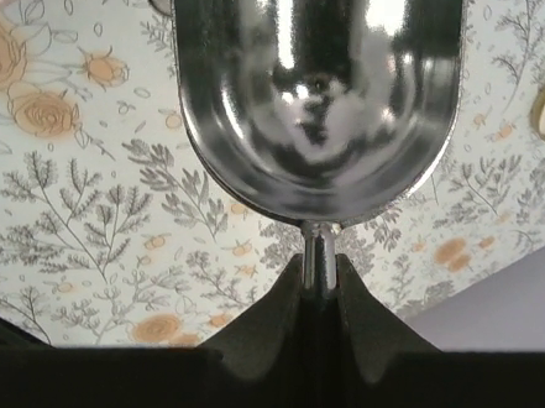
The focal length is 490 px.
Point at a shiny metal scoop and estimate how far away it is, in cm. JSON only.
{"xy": [320, 5], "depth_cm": 10.7}
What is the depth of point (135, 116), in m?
0.265
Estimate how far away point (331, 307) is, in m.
0.104
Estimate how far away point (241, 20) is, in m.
0.109
